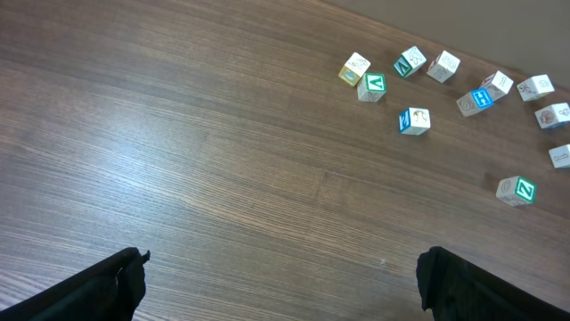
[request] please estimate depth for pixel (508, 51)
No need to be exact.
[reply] approx. 0.47 meters
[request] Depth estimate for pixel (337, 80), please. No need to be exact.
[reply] approx. 0.45 meters
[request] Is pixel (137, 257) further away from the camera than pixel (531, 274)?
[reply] no
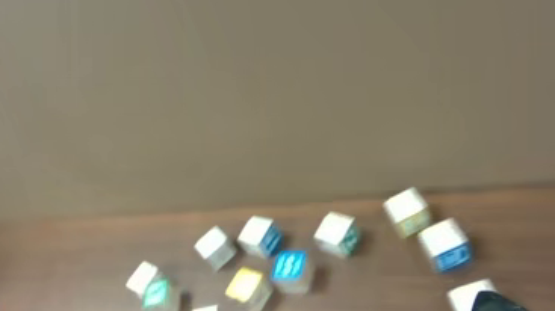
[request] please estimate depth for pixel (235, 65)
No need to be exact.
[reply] approx. 0.47 meters
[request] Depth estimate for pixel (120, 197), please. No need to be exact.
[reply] approx. 0.70 meters
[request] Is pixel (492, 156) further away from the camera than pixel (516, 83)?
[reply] yes
